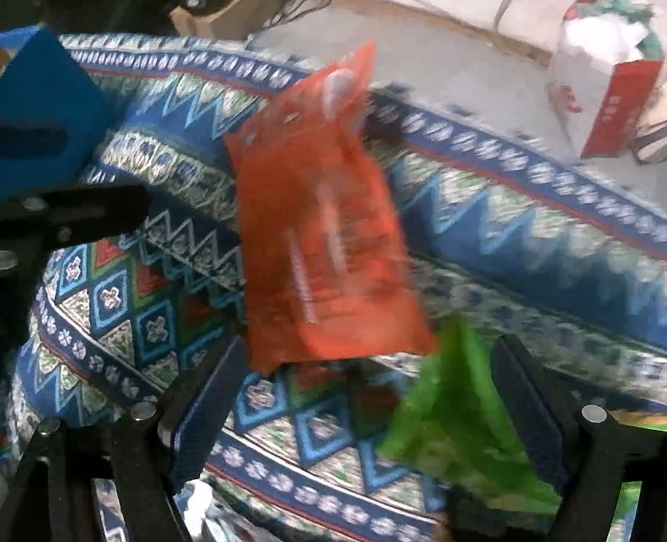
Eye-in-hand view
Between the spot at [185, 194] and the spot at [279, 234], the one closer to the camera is the spot at [279, 234].
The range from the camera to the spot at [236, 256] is 19.2 centimetres.
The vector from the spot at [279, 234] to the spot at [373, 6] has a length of 80.8 centimetres.
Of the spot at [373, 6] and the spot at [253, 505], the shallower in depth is the spot at [253, 505].
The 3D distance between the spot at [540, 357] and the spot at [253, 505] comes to 17.2 centimetres.
